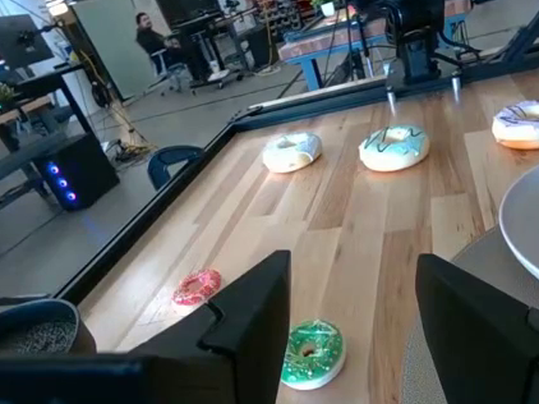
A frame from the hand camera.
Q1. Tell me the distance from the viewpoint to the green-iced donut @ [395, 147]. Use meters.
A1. 0.487 m

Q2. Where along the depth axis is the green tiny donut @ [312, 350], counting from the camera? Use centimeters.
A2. 26.8 cm

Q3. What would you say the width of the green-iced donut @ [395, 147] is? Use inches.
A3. 3.3 in

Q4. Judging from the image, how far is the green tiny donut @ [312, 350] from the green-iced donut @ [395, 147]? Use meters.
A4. 0.286 m

